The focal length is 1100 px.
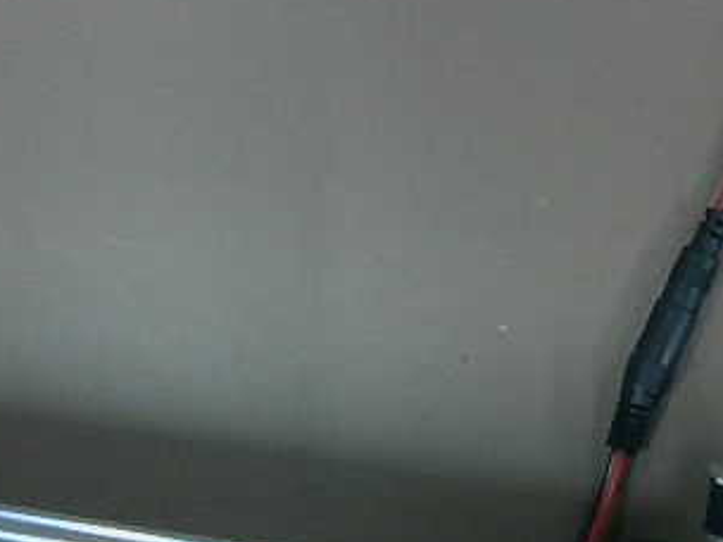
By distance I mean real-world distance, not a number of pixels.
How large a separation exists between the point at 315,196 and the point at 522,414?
0.240 feet

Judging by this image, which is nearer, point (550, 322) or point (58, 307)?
point (550, 322)

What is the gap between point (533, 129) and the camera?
26.0 centimetres

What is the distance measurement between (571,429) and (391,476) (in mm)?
45

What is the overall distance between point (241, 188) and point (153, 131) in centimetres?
2.7

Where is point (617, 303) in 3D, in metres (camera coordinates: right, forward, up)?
(0.060, 0.253, -0.007)

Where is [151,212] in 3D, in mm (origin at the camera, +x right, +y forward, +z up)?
(-52, 282, 14)

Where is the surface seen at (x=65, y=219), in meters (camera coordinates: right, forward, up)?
(-0.074, 0.288, 0.013)

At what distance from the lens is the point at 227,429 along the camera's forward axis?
0.902 ft

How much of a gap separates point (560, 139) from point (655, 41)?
31 millimetres

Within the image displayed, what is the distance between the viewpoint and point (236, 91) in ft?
0.913

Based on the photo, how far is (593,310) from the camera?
254 millimetres

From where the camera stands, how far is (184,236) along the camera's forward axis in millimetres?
280

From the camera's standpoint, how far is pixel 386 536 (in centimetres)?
26.4

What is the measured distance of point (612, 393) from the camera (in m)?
0.252

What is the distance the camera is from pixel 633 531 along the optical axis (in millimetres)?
249

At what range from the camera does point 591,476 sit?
0.253m

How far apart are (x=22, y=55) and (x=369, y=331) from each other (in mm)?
114

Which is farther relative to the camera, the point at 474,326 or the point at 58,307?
the point at 58,307

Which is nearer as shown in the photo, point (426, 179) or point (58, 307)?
point (426, 179)

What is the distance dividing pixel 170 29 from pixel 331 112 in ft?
0.153
